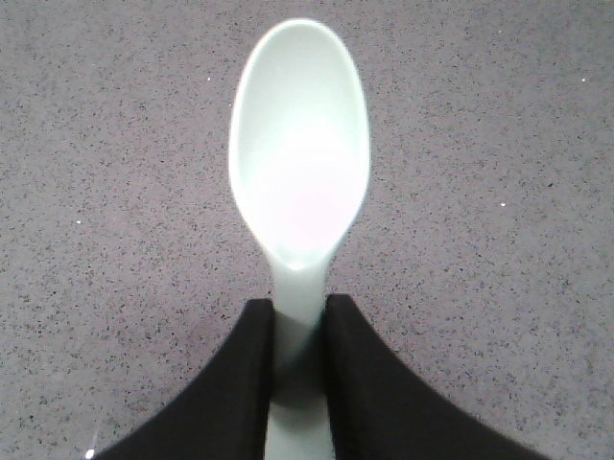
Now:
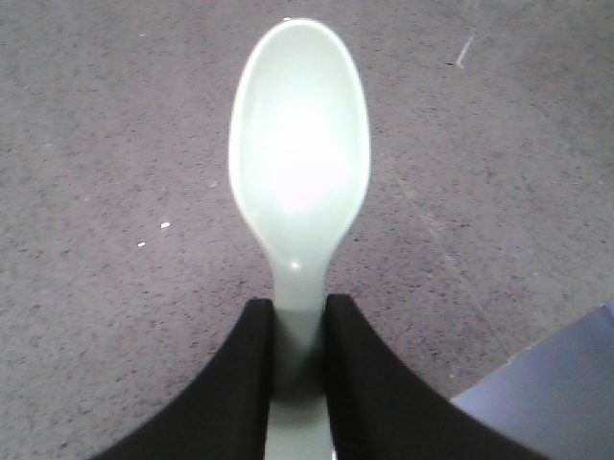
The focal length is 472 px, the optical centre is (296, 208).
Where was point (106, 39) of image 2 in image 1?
[472, 27]
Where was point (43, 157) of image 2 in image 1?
[406, 109]
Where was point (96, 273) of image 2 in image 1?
[437, 222]
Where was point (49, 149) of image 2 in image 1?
[411, 104]
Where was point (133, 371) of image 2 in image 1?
[458, 316]
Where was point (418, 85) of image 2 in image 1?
out of view
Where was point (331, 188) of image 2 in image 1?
moved
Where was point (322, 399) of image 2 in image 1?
moved
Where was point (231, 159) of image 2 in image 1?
moved
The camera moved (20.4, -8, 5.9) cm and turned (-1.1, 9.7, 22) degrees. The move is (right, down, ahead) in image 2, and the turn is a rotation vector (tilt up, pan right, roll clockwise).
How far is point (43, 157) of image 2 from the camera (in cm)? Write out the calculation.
Match in image 1: (406, 109)
Lens distortion: small
Without the rotation = (406, 109) rotated by (1.1, -9.7, -22) degrees = (281, 83)
Shift in x = 281 - 43 = 238 px
Pixels from centre = 281 - 296 = -15 px
Depth = (focal length * move right - pixels from centre * move ahead) / shift = (472 * 20.4 - (-15) * 5.9) / 238 = (9628.8 - (-88.5)) / 238 = 9717.3 / 238 = 40.8 cm
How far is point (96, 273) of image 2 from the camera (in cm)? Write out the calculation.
Match in image 1: (437, 222)
Lens distortion: small
Without the rotation = (437, 222) rotated by (1.1, -9.7, -22) degrees = (349, 176)
Shift in x = 349 - 96 = 253 px
Pixels from centre = 349 - 296 = 53 px
Depth = (focal length * move right - pixels from centre * move ahead) / shift = (472 * 20.4 - 53 * 5.9) / 253 = (9628.8 - 312.7) / 253 = 9316.1 / 253 = 36.8 cm
